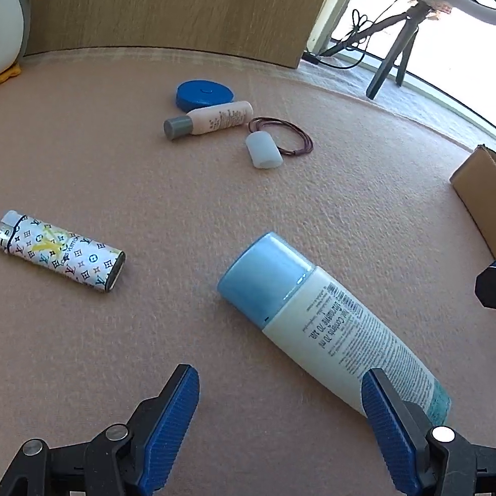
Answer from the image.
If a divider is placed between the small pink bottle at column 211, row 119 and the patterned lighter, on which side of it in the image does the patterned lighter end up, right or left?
Left.

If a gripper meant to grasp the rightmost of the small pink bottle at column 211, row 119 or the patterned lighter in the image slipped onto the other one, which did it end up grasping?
The patterned lighter.

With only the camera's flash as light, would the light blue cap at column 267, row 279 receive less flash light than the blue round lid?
No.

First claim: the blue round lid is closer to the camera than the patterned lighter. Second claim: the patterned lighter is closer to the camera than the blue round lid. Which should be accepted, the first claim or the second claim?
The second claim.

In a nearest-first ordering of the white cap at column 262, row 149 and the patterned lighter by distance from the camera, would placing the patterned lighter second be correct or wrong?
Wrong.

